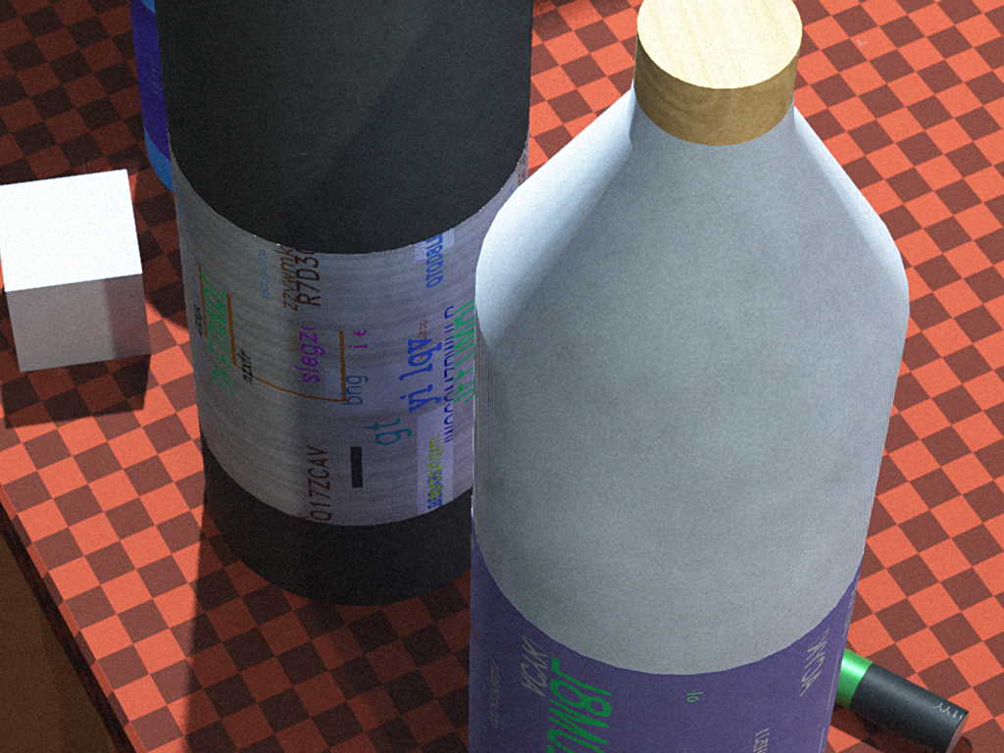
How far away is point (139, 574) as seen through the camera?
0.875 meters

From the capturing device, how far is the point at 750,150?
0.586m

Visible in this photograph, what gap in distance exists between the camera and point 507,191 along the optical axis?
2.503 feet

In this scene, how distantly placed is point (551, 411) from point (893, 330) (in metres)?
0.071

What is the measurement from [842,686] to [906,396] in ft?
0.354

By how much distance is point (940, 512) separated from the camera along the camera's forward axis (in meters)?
0.892

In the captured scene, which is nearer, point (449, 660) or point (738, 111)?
point (738, 111)

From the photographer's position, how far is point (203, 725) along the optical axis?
848 millimetres

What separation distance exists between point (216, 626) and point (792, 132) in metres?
0.321

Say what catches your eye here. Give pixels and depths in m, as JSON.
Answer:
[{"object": "block", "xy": [73, 271], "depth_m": 0.889}, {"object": "bottle", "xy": [678, 411], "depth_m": 0.611}]

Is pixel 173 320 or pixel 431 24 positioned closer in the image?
pixel 431 24

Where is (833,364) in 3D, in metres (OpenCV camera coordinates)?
(0.065, -0.002, 0.617)

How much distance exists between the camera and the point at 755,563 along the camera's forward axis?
0.648m

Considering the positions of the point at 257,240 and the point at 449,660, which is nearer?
the point at 257,240

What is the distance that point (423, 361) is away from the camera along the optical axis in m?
0.786

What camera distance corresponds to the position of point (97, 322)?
2.964 feet

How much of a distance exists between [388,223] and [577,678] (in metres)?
0.120

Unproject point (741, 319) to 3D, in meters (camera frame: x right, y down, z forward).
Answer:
(0.046, -0.011, 0.603)
